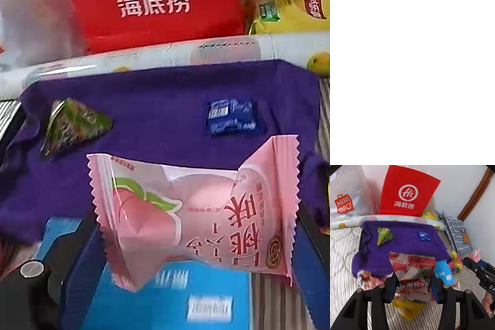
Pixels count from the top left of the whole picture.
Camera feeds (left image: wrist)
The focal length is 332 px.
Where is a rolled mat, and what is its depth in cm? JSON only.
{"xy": [203, 59], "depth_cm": 38.3}
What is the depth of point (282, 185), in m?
0.098
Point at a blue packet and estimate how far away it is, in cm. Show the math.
Position in the image: (230, 117)
Edges: (206, 118), (257, 114)
Apparent span = sqrt((257 - 206)^2 + (118 - 114)^2) = 51 px
True span ≈ 5.3 cm
Depth = focal length * true span / apparent span = 332 * 5.3 / 51 = 34.5 cm
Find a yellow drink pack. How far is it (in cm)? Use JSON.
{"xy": [293, 11], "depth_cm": 43.1}
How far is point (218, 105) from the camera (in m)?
0.354
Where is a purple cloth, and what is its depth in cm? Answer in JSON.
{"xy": [160, 102], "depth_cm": 38.8}
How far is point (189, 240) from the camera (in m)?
0.095
